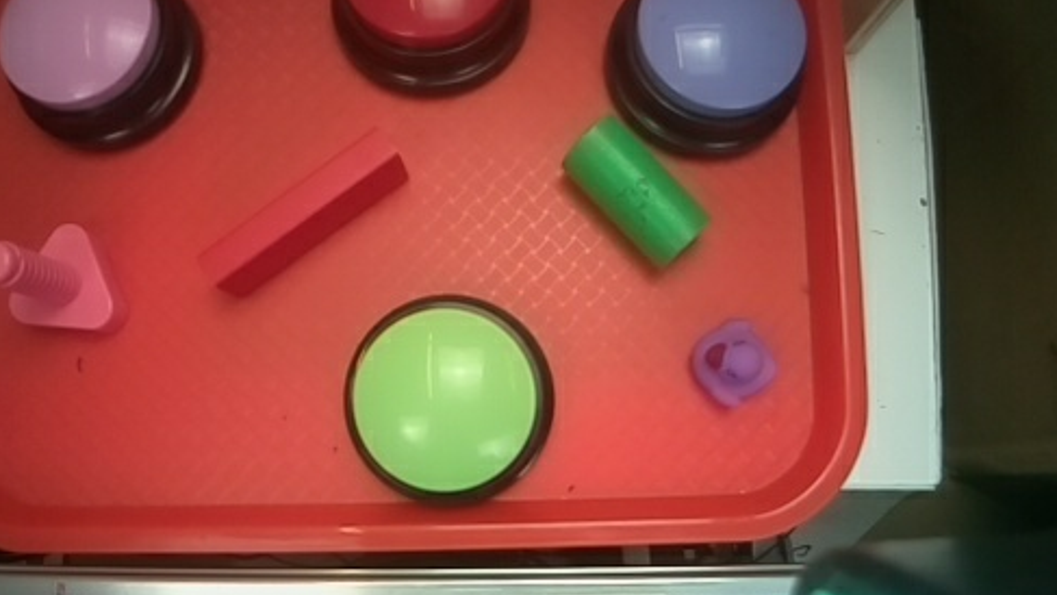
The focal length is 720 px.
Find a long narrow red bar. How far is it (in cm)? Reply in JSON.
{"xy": [307, 209], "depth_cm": 28.1}
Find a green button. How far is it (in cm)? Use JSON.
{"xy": [450, 398], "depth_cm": 27.0}
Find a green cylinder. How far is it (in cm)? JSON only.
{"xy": [634, 194], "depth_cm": 28.5}
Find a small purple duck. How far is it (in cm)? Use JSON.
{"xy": [736, 363], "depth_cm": 28.5}
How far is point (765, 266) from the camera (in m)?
0.312
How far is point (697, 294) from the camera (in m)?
0.310
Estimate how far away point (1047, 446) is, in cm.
33.0
